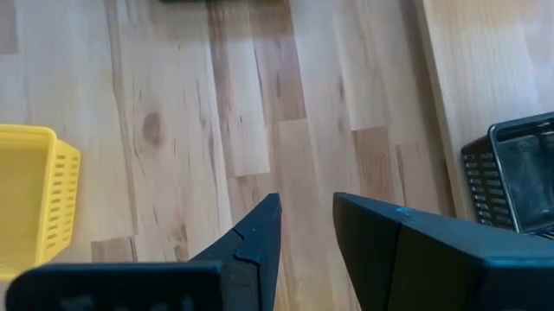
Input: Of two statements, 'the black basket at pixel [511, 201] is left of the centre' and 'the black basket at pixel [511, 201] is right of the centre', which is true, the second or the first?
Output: the second
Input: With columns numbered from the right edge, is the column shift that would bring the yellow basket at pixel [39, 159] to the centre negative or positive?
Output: negative
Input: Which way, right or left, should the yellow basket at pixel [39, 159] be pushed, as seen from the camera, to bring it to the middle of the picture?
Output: right
